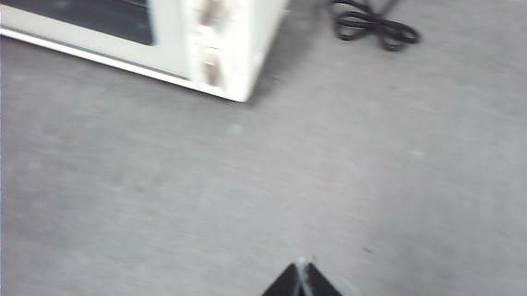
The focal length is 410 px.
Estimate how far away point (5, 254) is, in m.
0.38
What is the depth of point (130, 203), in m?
0.43
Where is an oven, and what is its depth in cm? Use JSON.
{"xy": [250, 29], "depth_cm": 39.1}
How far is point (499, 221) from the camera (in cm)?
49.2
